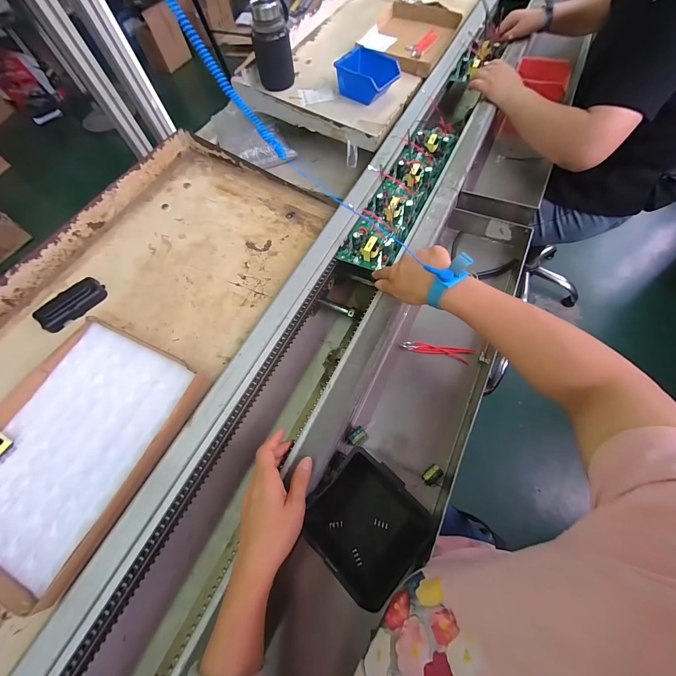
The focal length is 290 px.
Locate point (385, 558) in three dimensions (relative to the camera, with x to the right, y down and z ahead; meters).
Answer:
(0.061, 0.282, 0.378)

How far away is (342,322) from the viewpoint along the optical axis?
0.58 m

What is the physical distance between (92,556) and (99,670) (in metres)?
0.17

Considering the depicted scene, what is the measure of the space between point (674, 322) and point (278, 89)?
1.76 metres

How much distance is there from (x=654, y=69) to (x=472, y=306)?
60.4 centimetres

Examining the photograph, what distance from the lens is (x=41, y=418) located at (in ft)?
1.41

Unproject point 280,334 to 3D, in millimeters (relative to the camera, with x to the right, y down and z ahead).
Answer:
(-93, -5, 479)

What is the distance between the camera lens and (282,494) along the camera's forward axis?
0.33m

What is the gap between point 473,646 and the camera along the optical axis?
19.1 centimetres

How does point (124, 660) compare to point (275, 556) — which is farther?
point (124, 660)

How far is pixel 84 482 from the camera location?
39.2 centimetres

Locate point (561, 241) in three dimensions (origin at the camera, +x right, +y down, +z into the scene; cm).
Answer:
(64.0, -27.7, 84.3)

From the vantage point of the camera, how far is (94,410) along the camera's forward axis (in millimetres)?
432

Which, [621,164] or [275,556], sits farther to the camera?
[621,164]

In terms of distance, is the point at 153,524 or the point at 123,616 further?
the point at 123,616

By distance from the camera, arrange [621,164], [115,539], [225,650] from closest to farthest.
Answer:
[225,650], [115,539], [621,164]

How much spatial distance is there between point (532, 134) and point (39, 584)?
1.08 m

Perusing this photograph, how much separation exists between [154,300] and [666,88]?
0.99 meters

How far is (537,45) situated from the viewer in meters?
0.93

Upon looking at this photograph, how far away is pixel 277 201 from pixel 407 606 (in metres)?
0.67

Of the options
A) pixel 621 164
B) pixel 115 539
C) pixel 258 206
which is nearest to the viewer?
pixel 115 539

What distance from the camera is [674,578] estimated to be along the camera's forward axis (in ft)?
0.49

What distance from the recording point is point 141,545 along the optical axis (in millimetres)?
362
